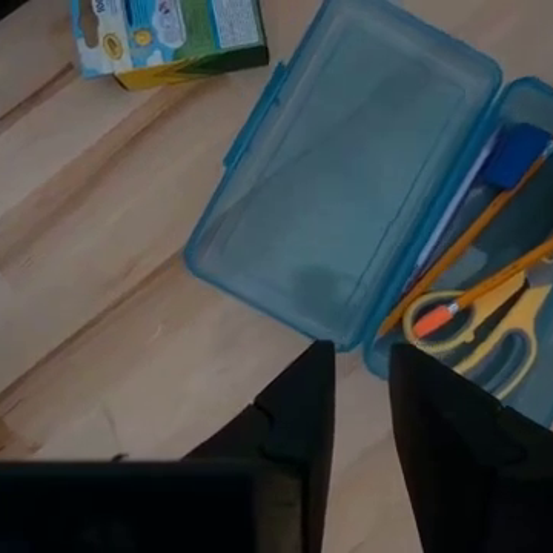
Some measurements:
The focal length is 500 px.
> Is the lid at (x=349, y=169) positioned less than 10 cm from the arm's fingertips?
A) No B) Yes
A) No
